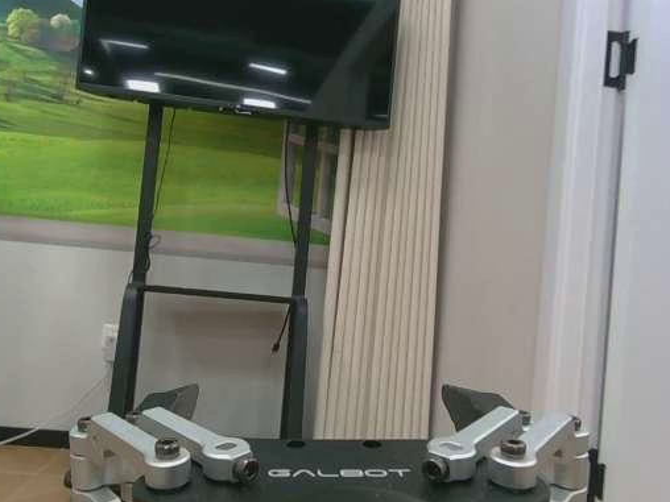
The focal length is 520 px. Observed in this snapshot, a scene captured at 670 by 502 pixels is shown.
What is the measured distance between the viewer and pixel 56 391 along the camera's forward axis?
1.682m

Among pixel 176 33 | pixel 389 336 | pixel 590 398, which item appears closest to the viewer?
pixel 590 398

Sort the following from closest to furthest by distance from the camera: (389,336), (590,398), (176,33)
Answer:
1. (590,398)
2. (176,33)
3. (389,336)

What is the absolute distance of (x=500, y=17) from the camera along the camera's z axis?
1.584 metres

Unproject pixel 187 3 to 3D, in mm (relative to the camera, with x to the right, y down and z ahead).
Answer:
(-446, -750, 1564)

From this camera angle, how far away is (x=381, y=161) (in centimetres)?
176.1

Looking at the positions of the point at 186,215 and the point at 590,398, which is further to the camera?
the point at 186,215

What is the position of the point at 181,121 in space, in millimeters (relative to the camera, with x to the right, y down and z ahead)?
(-539, -451, 1794)

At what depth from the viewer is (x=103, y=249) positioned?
5.679 ft

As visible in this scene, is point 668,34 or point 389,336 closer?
point 668,34

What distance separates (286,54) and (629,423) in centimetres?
134.0

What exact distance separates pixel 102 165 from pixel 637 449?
68.15 inches

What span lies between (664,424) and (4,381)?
1903 mm

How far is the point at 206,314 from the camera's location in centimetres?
177.8

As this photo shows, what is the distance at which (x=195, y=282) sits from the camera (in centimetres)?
177.1

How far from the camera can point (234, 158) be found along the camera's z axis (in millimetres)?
1821

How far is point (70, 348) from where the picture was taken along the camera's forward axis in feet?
5.566

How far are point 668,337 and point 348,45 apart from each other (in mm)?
1184

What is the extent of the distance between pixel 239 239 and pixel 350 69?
0.671 metres

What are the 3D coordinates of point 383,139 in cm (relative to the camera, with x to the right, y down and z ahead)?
(15.8, -37.3, 176.6)

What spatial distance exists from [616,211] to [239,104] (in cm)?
106.1

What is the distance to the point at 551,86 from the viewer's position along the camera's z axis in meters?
1.282

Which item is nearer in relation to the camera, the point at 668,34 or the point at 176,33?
the point at 668,34
